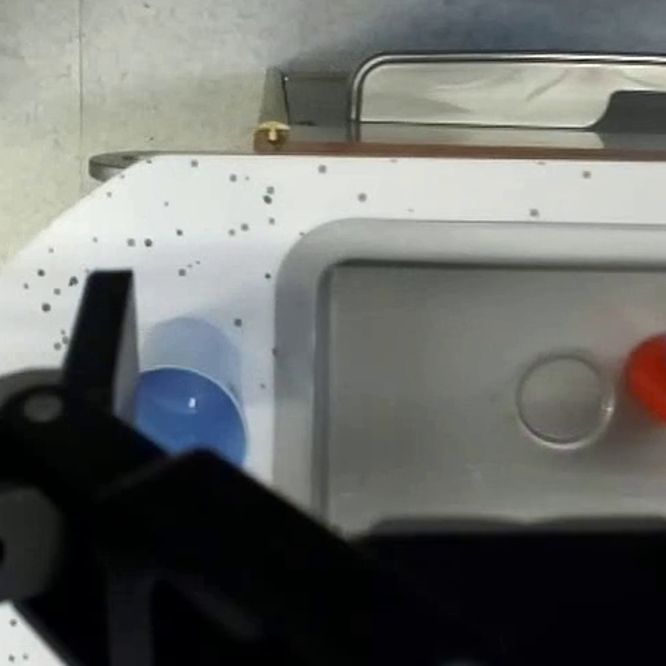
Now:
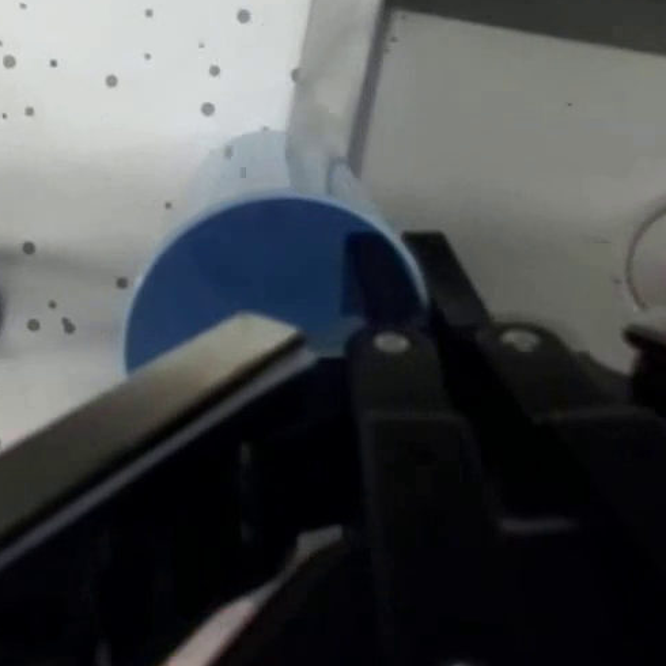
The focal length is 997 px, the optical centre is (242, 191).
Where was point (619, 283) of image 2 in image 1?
[515, 419]
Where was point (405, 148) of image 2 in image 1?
[354, 359]
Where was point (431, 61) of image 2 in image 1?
[360, 303]
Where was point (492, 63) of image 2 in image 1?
[399, 298]
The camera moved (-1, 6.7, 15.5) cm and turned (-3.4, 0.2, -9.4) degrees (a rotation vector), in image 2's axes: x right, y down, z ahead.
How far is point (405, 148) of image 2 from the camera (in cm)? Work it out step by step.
Match in image 1: (354, 359)
Lens distortion: small
With the camera's turn undone = (354, 359) rotated by (3.4, -0.2, 9.4) degrees = (326, 314)
Shift in y = 314 − 148 = 166 px
Pixels from centre = 314 − 191 = 123 px
Depth = (focal length × move down − pixels from centre × move ahead) / shift = (997 × 6.7 − 123 × 15.5) / 166 = (6679.9 − 1906.5) / 166 = 4773.4 / 166 = 28.8 cm
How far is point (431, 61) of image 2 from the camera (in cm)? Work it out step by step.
Match in image 1: (360, 303)
Lens distortion: small
With the camera's turn undone = (360, 303) rotated by (3.4, -0.2, 9.4) degrees = (341, 261)
Shift in y = 261 − 61 = 200 px
Pixels from centre = 261 − 191 = 70 px
Depth = (focal length × move down − pixels from centre × move ahead) / shift = (997 × 6.7 − 70 × 15.5) / 200 = (6679.9 − 1085) / 200 = 5594.9 / 200 = 28.0 cm
